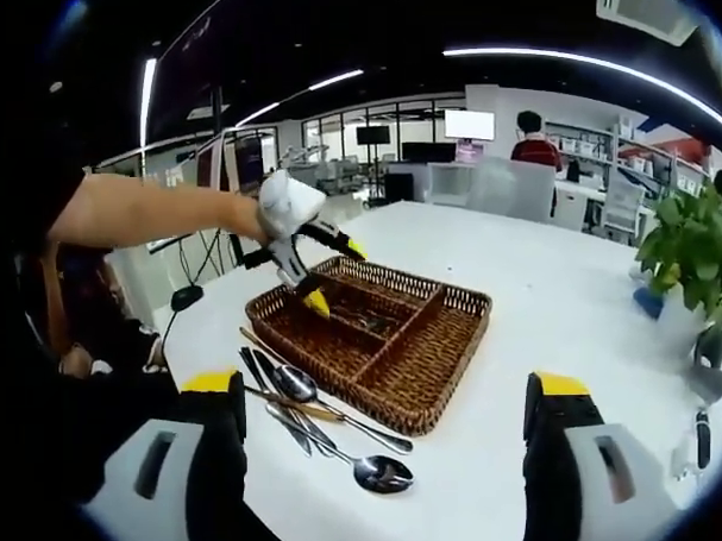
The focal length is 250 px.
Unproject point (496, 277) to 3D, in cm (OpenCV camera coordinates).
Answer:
(31.0, 1.8, 51.7)

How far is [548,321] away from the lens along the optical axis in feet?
1.175

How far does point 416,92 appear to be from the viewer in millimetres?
4385

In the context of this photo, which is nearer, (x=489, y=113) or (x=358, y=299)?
(x=358, y=299)

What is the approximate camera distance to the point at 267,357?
1.199ft

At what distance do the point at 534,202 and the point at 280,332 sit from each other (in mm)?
1105

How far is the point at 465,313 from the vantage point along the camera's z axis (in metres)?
0.410

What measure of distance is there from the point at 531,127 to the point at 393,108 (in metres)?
4.246

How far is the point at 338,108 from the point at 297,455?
635.1 centimetres

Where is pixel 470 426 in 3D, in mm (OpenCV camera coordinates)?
(123, 184, 231)

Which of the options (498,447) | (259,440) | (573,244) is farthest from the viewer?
(573,244)

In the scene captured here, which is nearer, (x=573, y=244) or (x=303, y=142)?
(x=573, y=244)

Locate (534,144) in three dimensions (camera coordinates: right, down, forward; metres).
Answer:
(1.360, -1.006, 1.452)

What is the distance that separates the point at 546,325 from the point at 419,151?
4938 millimetres

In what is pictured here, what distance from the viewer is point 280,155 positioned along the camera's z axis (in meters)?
5.615

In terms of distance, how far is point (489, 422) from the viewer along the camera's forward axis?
228 mm

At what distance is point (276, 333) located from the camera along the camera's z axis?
34.1cm

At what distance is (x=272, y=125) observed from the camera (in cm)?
526.3

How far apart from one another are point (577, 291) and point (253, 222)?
65.4cm

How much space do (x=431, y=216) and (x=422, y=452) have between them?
0.895m

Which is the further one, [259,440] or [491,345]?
[491,345]

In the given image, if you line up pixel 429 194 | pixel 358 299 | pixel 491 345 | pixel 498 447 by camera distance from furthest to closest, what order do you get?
pixel 429 194 > pixel 358 299 > pixel 491 345 > pixel 498 447

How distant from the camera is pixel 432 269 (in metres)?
0.577
